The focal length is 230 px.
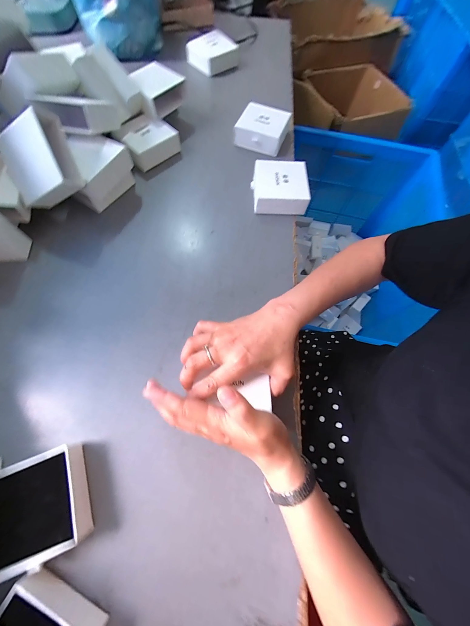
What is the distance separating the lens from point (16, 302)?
14.15 inches

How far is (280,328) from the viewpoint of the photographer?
0.893 ft

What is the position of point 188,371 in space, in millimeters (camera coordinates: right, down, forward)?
(-52, 65, 260)

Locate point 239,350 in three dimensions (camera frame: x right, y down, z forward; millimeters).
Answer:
(6, 40, 257)

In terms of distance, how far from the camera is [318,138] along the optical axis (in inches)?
34.86

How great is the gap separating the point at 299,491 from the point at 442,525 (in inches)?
4.27

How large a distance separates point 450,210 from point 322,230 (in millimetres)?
946

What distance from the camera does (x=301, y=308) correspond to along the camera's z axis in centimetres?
28.3

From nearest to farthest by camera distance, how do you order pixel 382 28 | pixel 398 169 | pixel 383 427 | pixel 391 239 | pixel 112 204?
1. pixel 383 427
2. pixel 391 239
3. pixel 112 204
4. pixel 398 169
5. pixel 382 28

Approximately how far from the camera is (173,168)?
0.462 m

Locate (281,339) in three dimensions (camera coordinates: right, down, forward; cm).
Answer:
(5.3, 3.0, 26.9)

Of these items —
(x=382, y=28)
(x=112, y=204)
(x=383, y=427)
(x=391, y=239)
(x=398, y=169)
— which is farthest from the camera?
(x=382, y=28)

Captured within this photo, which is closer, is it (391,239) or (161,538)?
(161,538)

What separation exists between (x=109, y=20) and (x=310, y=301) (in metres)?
0.817

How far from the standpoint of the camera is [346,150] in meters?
0.915

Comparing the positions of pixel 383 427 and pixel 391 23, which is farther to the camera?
pixel 391 23

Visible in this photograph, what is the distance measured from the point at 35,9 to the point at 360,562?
1266 mm

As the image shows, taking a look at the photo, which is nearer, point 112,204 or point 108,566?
point 108,566

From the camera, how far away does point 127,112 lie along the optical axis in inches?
16.76

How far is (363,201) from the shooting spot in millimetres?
1117

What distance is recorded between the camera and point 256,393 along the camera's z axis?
10.87 inches

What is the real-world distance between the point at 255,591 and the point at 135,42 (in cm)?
104.4

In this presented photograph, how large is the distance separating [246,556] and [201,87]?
39.47 inches
